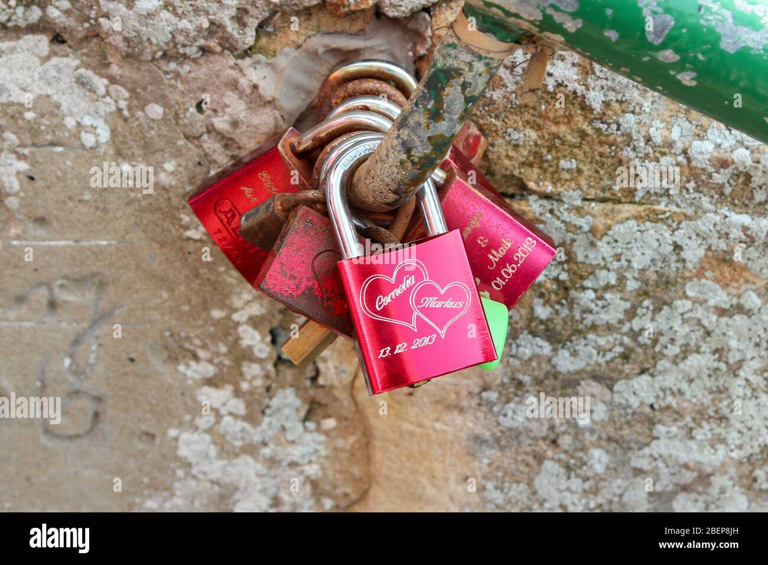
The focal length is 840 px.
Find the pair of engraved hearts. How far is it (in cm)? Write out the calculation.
Position in the image: (412, 296)
Edges: (360, 291), (468, 304)
Span in the image = √((468 - 360)² + (304 - 291)²) = 109 px
Physical span ≈ 3.4 cm
Distance = focal length × physical span / span in the image = 840 × 3.4 / 109 = 26.2 cm
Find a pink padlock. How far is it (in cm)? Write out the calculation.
Position in the image: (406, 292)
Edges: (344, 149), (441, 375)
Span in the image = √((441 - 344)² + (375 - 149)²) = 246 px
Physical span ≈ 7.6 cm
Distance = focal length × physical span / span in the image = 840 × 7.6 / 246 = 26.0 cm
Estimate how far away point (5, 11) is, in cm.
31.9
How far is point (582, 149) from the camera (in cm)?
34.5
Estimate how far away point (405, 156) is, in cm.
23.6
